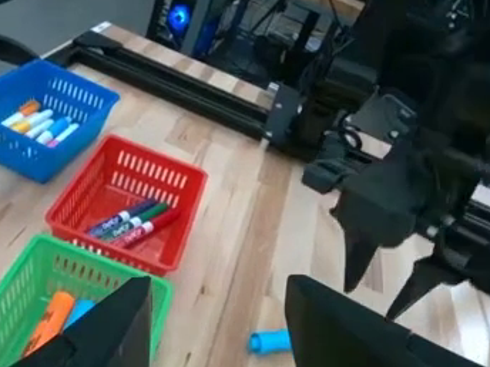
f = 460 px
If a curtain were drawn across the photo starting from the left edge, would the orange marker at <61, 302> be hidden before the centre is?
yes
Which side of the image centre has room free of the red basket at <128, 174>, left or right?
right
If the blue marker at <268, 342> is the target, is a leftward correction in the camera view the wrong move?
yes
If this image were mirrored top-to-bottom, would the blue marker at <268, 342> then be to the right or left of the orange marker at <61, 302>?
right
